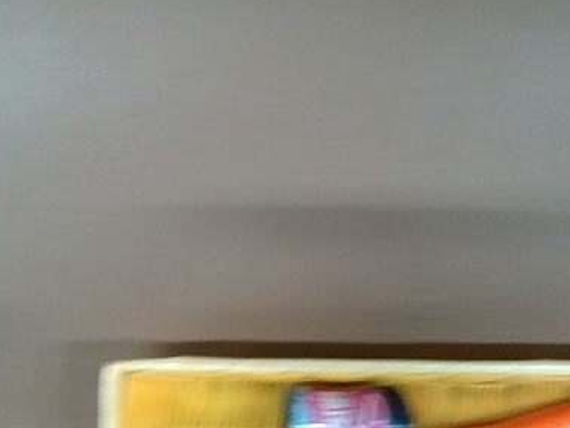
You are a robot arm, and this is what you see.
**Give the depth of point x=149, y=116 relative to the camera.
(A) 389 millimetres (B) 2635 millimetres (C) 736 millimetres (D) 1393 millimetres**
(A) 389 millimetres

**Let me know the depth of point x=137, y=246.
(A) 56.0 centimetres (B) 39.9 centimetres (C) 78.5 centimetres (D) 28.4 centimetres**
(B) 39.9 centimetres

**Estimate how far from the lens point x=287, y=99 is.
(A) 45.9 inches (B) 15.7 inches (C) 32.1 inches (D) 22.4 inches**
(B) 15.7 inches

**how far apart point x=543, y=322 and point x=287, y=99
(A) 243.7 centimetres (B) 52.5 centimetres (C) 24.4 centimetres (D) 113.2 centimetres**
(C) 24.4 centimetres

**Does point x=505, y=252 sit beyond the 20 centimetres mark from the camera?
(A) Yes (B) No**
(A) Yes

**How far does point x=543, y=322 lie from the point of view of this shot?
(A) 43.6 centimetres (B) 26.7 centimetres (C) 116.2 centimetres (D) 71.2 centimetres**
(A) 43.6 centimetres

